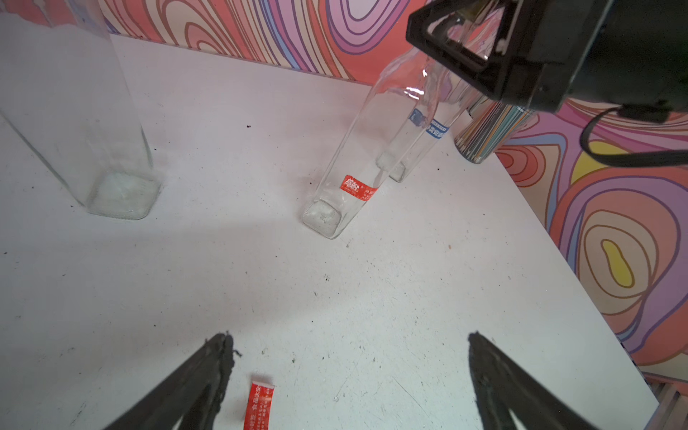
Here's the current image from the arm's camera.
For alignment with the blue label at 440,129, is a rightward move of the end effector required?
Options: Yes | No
Yes
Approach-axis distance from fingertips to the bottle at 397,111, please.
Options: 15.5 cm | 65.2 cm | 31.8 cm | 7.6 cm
15.5 cm
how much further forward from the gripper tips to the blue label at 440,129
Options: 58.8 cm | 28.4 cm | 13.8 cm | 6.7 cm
28.4 cm
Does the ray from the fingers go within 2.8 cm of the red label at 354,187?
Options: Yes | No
Yes
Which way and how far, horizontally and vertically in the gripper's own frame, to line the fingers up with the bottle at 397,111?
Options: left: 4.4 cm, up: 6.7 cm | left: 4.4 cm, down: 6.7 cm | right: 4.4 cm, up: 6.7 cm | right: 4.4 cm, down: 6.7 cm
right: 4.4 cm, up: 6.7 cm
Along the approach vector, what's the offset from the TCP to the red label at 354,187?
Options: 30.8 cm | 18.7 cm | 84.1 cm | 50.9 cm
18.7 cm
